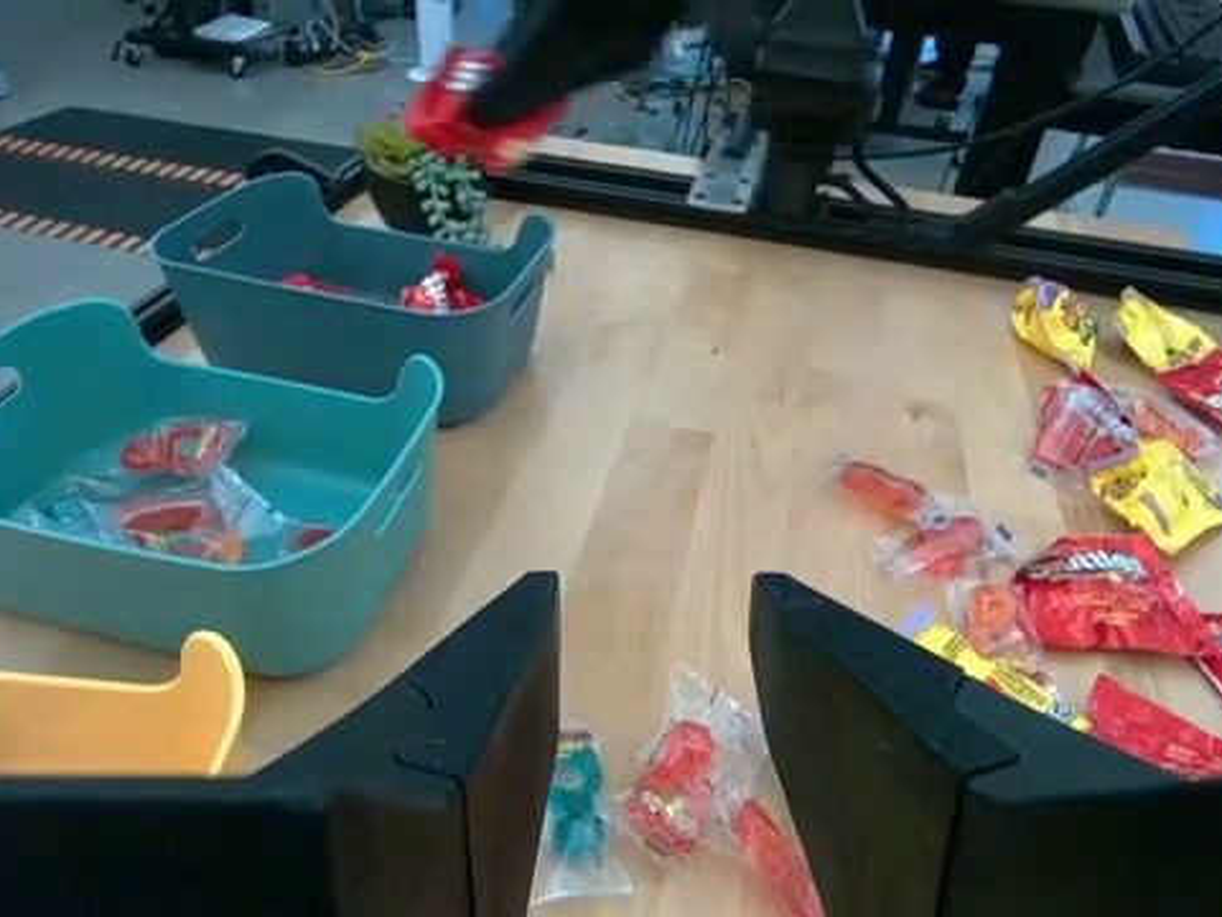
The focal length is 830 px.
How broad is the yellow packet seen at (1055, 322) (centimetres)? about 5.8 centimetres
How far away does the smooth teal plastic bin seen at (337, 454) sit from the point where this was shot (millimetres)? about 404 millimetres
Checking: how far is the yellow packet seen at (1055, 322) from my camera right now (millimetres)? about 555 millimetres
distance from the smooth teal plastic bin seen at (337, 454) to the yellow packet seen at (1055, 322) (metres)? about 0.472 metres
